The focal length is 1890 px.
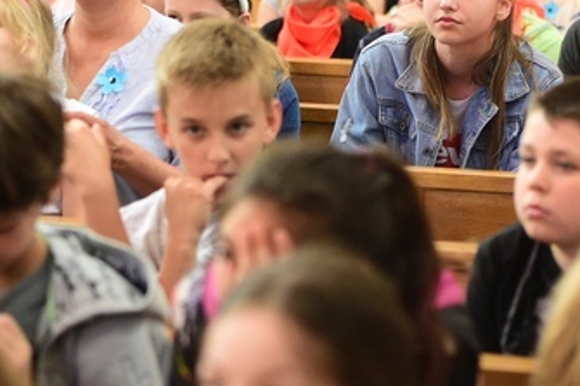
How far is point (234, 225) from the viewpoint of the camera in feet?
7.09

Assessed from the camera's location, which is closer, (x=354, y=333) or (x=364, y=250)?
(x=354, y=333)

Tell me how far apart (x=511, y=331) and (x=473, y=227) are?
3.54ft

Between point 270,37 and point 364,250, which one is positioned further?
point 270,37

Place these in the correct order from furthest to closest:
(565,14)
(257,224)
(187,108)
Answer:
1. (565,14)
2. (187,108)
3. (257,224)

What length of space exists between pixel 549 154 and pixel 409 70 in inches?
68.9

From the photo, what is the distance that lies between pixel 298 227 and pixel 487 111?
88.3 inches

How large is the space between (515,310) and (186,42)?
76 cm

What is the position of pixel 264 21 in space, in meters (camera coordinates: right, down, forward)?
(-0.10, -0.65, 7.13)

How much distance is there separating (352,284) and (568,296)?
0.54m

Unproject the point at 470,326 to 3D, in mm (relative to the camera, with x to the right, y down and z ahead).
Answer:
(226, 168, 2374)

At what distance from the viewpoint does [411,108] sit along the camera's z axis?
441 centimetres

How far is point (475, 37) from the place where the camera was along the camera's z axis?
433cm

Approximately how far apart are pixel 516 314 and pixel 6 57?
4.25 feet

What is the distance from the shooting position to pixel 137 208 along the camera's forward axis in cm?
333

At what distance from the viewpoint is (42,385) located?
2.39m

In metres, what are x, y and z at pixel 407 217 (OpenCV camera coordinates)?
(0.14, 0.03, 2.23)

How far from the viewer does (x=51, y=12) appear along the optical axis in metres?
4.29

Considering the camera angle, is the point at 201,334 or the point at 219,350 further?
the point at 201,334

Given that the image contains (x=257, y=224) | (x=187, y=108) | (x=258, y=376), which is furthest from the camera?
(x=187, y=108)

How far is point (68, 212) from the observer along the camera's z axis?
3582 millimetres

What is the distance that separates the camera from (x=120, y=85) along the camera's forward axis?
416 cm

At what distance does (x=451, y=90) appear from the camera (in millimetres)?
4420
